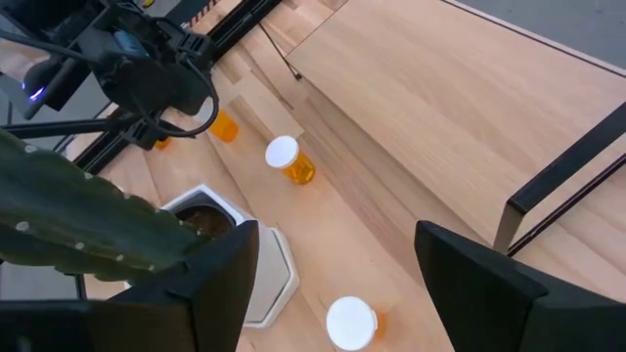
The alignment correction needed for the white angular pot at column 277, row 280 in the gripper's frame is 1.9 inches to the left and 7.0 inches down.
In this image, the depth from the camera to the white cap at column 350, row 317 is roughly 11.2 inches.
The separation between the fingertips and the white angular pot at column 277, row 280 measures 10.6 inches.
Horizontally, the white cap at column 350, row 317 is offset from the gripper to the right.
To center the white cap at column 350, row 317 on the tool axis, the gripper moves 1.0 inches to the right and 6.4 inches down.
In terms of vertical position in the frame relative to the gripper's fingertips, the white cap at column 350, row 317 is further down.
